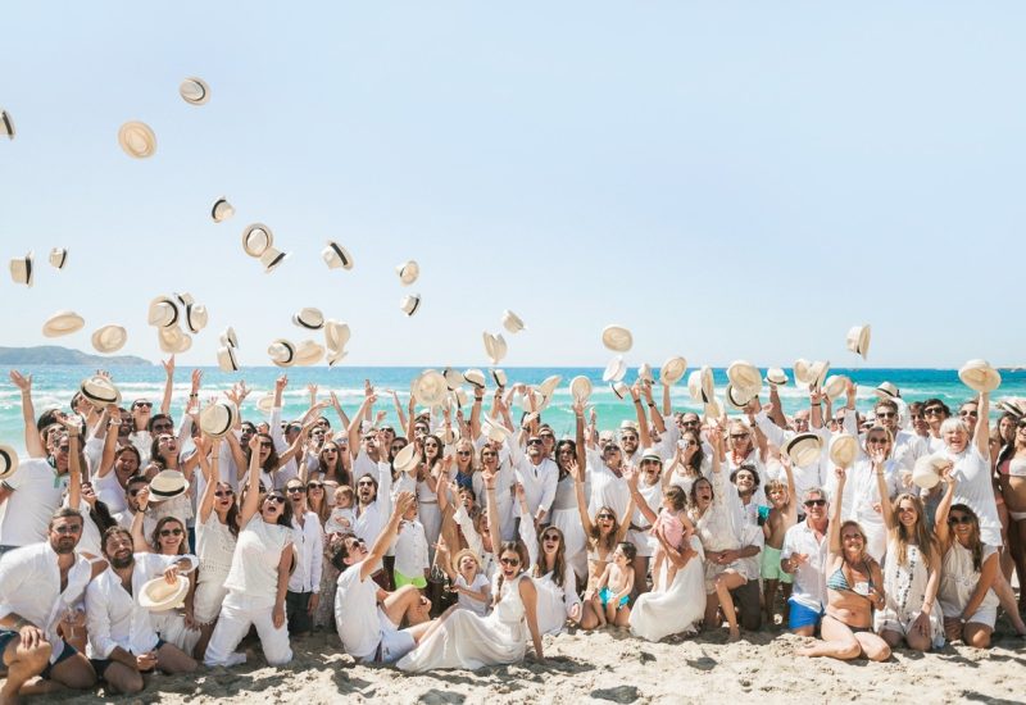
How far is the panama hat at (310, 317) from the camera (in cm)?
843.8
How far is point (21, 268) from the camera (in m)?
7.492
